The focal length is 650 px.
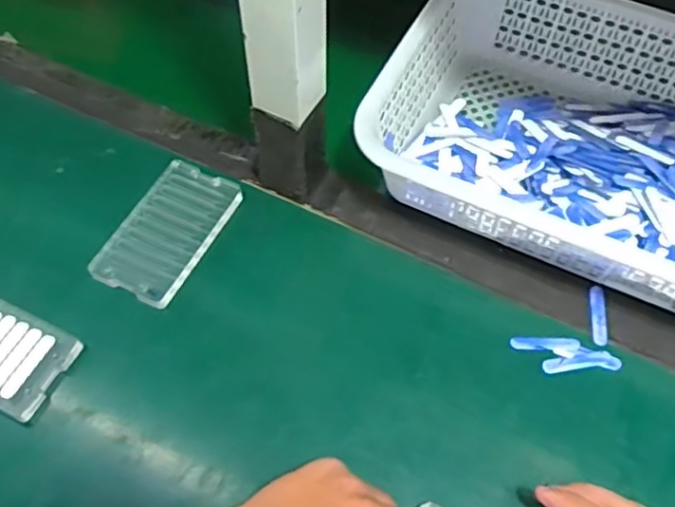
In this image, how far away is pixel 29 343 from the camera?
0.476 m

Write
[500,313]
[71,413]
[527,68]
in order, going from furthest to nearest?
[527,68]
[500,313]
[71,413]

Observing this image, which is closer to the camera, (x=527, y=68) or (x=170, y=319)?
(x=170, y=319)

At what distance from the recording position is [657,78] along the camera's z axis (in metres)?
0.601

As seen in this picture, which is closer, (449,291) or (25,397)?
(25,397)

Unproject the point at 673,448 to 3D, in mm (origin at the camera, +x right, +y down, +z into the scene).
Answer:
(235, 136, 445)

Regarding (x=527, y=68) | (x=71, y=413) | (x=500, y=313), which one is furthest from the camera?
(x=527, y=68)

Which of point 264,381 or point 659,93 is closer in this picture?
point 264,381

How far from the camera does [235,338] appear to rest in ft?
1.601

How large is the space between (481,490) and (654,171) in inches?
11.71

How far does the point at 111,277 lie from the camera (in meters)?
0.506

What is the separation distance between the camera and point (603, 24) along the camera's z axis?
599 millimetres

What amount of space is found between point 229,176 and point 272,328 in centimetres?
15.0

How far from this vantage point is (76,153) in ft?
1.922

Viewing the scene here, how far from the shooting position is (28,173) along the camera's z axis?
58.5cm

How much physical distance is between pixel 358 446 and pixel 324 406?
0.120 ft

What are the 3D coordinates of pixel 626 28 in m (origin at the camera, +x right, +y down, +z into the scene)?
(0.261, -0.201, 0.594)

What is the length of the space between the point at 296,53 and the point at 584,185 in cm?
25.5

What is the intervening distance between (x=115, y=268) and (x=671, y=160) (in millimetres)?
461

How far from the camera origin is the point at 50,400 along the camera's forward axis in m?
0.470

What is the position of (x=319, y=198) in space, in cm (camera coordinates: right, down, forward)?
(-1.5, -4.5, 55.2)

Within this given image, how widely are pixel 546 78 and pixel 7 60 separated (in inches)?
20.51

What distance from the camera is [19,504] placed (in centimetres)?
43.4
